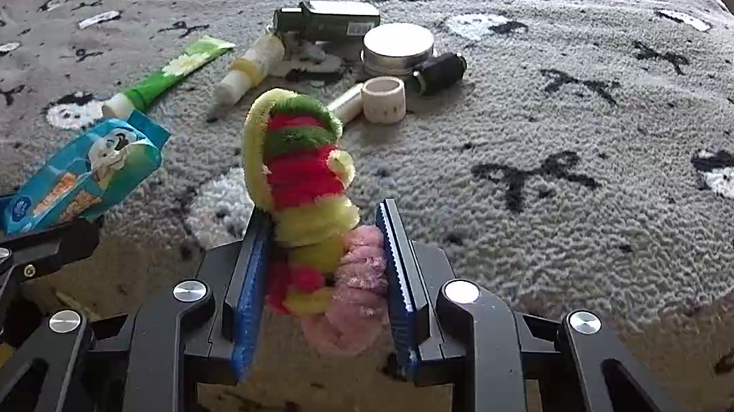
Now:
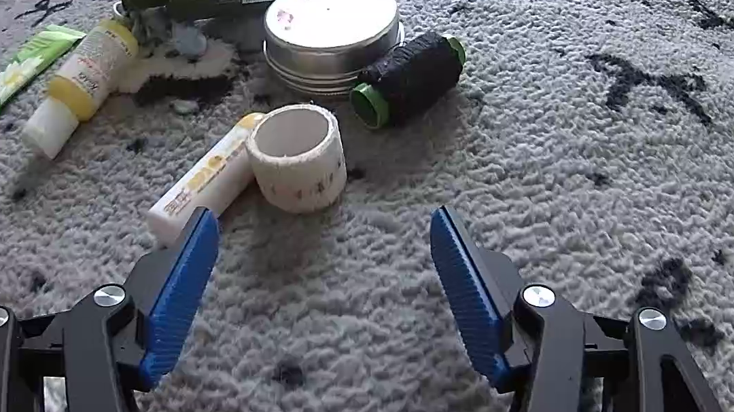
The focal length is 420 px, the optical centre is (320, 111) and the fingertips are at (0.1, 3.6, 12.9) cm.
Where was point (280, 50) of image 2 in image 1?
[371, 56]
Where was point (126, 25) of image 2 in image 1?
[279, 39]
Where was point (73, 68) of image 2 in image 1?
[252, 56]
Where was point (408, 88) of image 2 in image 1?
[437, 77]
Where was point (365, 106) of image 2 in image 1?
[415, 83]
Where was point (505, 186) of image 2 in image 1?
[481, 118]
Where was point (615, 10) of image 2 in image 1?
[570, 48]
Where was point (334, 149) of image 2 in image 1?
[402, 94]
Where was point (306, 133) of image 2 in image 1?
[389, 86]
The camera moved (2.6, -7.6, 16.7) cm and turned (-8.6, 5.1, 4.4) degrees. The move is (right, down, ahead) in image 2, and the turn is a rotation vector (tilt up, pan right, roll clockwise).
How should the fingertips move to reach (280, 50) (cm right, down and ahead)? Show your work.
Same point in image 1: (371, 56)
Lens distortion: small
Without the rotation = (371, 56) rotated by (8.6, -5.1, -4.4) degrees = (327, -12)
Shift in y = -12 - 50 = -62 px
Pixels from centre = -12 - 111 = -123 px
Depth = (focal length × move down - pixels from centre × move ahead) / shift = (420 × (-7.6) - (-123) × 16.7) / (-62) = (-3192 - (-2054.1)) / (-62) = -1137.9 / (-62) = 18.4 cm
Right of the camera = (x - centre x) × depth / focal length = (280 - 320) × 18.4 / 420 = -1.8 cm
Down from the camera = (y - centre y) × depth / focal length = (50 - 111) × 18.4 / 420 = -2.7 cm
From the fingertips = (right, down, depth) - fingertips = (-1.8, -2.7, 18.4) - (0.1, 3.6, 12.9) = (-1.9, -6.3, 5.5) cm
Between the fingers? no
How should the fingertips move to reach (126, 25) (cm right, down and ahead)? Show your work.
Same point in image 1: (279, 39)
Lens distortion: too large to triangulate
Depth by eye ≈ 21.6 cm
Right of the camera ≈ -11.0 cm
Down from the camera ≈ -4.9 cm
From the fingertips = (right, down, depth) - fingertips = (-11.0, -4.9, 21.6) - (0.1, 3.6, 12.9) = (-11.1, -8.5, 8.7) cm
Between the fingers? no
